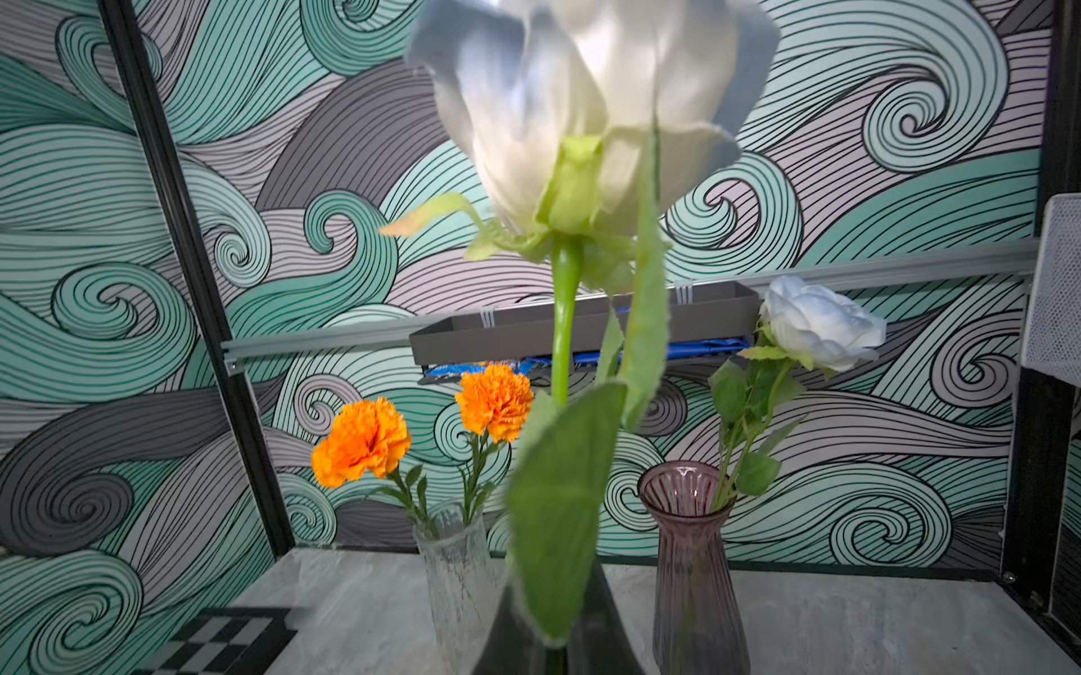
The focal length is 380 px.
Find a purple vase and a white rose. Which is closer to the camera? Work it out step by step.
Purple vase: pixel (700, 640), depth ≈ 39.1 cm
White rose: pixel (823, 329), depth ≈ 28.0 cm
Comparison: 28.0 < 39.1
Closer to the camera: white rose
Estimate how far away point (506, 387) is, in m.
0.361
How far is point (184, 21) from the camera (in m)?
0.626
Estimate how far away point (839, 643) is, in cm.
43.1
